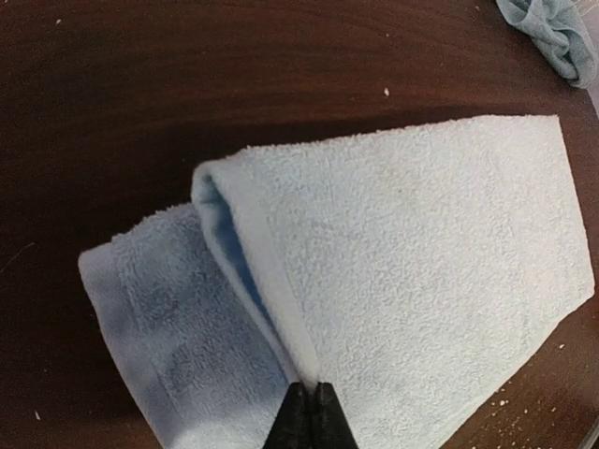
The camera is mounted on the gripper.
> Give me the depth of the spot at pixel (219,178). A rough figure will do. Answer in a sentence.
The range from the camera to the spot at pixel (219,178) is 10 cm.
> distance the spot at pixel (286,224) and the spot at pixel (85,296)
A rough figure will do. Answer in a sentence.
The 3D distance between the spot at pixel (286,224) and the spot at pixel (85,296) comes to 9 cm.
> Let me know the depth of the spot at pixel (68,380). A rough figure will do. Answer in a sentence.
The depth of the spot at pixel (68,380) is 10 cm.
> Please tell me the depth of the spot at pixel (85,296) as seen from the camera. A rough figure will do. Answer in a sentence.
The z-distance from the camera to the spot at pixel (85,296) is 11 cm.
